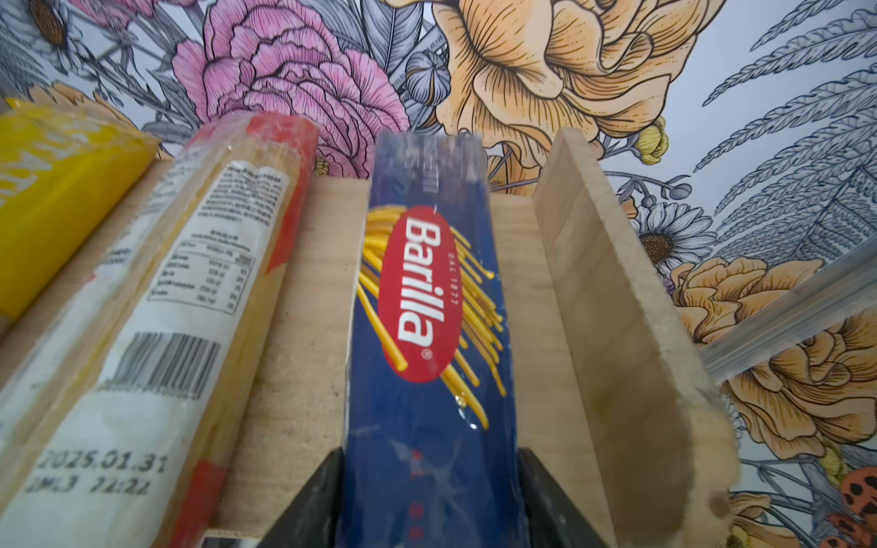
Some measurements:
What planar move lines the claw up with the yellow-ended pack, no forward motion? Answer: The horizontal and vertical correction to target the yellow-ended pack is 0.202 m to the left and 0.072 m up.
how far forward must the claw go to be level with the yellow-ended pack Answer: Only counting the approach direction, the yellow-ended pack is forward of the fingertip plane by 0.129 m.
